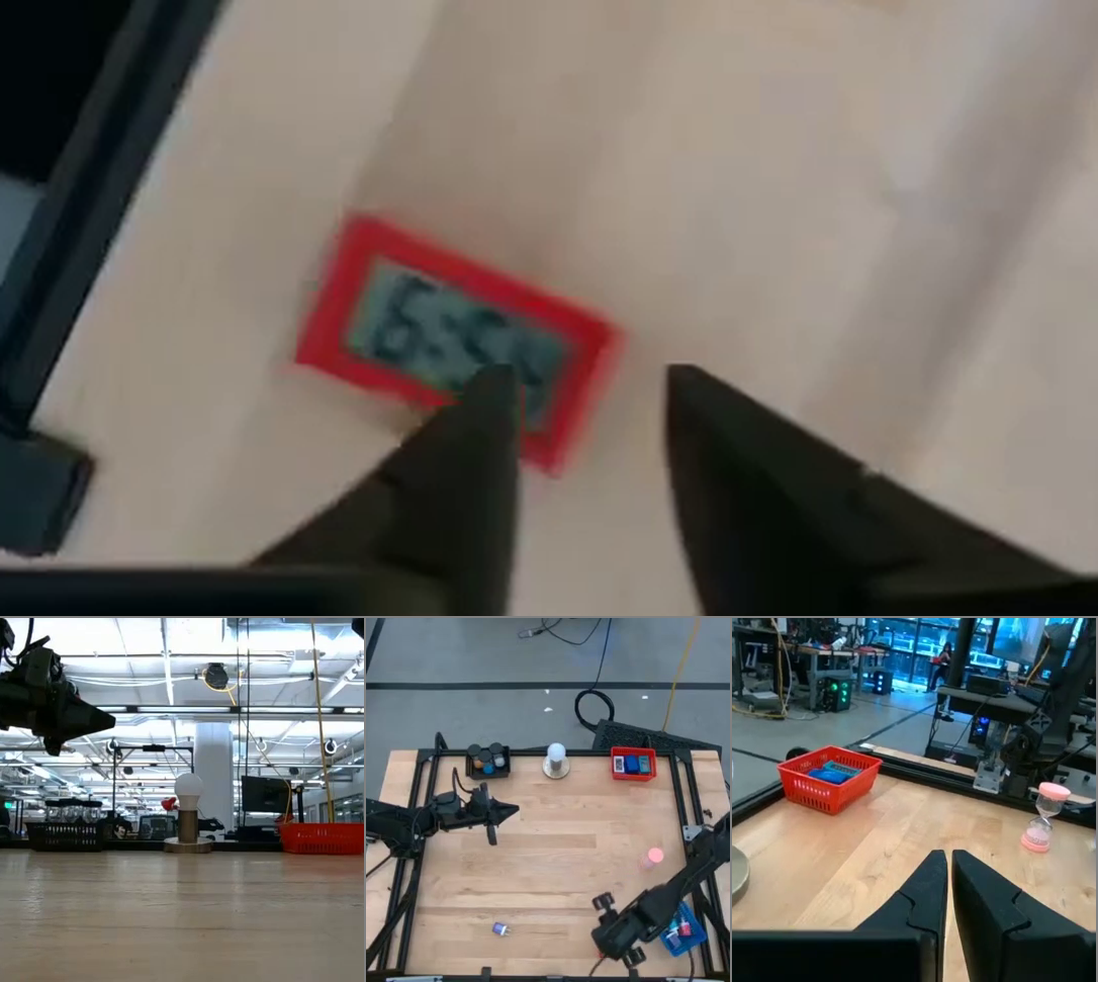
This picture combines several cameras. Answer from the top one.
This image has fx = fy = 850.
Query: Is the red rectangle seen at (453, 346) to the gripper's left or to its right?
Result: left
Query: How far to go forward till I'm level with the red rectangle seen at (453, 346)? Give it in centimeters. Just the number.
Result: 5.7
